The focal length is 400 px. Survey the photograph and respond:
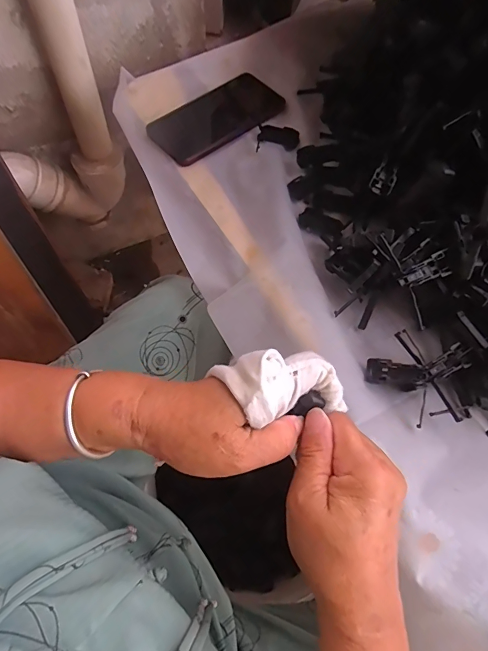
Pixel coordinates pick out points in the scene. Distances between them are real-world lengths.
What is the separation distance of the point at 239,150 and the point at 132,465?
37.2 cm

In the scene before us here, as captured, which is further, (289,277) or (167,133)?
(167,133)

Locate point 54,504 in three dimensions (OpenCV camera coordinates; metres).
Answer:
(-0.112, 0.106, 0.237)

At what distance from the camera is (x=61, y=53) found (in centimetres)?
49.5

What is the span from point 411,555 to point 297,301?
0.696 ft

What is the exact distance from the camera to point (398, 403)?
343mm

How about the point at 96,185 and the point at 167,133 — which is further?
the point at 96,185

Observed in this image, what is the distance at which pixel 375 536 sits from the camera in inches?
8.52

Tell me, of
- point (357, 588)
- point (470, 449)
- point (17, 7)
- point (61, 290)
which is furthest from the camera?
point (61, 290)

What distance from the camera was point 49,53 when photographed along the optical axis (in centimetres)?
50.4

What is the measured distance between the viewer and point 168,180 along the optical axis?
1.474ft

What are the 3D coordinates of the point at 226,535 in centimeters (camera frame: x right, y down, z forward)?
(-2.3, 28.3, 54.1)

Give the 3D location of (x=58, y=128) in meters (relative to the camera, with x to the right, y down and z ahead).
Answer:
(-0.292, -0.311, 0.633)

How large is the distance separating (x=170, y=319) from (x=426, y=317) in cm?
25.0

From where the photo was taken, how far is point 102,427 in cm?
24.2

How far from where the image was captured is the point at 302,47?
0.539 meters

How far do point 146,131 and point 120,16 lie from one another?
0.658 ft

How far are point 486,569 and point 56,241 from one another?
0.848 m

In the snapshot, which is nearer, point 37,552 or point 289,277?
point 37,552

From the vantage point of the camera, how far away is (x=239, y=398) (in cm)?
22.7

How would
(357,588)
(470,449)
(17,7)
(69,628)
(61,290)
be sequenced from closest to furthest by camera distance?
(69,628) < (357,588) < (470,449) < (17,7) < (61,290)

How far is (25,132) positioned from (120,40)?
199mm

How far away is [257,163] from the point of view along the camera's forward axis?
439 millimetres
